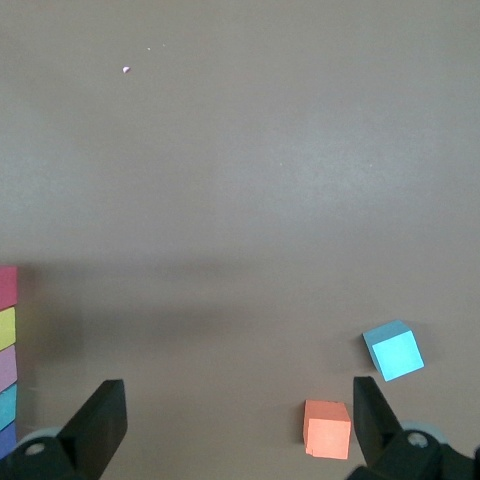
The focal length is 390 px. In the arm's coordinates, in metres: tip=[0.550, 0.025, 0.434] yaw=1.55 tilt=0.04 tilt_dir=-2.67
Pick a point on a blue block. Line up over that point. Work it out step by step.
Blue block: at (391, 344)
Going straight down, the gripper lands at: (262, 258)
Offset right in the picture: about 0.186 m
Offset up in the picture: about -0.122 m
Picture right, in the arm's axes = (cos(yaw), sin(yaw)) = (cos(1.55), sin(1.55)) = (0.021, 1.000)
Picture up, in the arm's axes = (-sin(yaw), cos(yaw)) = (-1.000, 0.021)
Move = offset right * picture right + offset up * picture up = 0.186 * (0.021, 1.000) + (-0.122) * (-1.000, 0.021) = (0.126, 0.183) m
Goal = tip + move = (0.550, 0.025) + (0.126, 0.183) = (0.676, 0.208) m
Distance to move = sqrt(0.126^2 + 0.183^2) = 0.222 m
Lined up to begin with (within 0.02 m)? 0.222 >= 0.02, so no
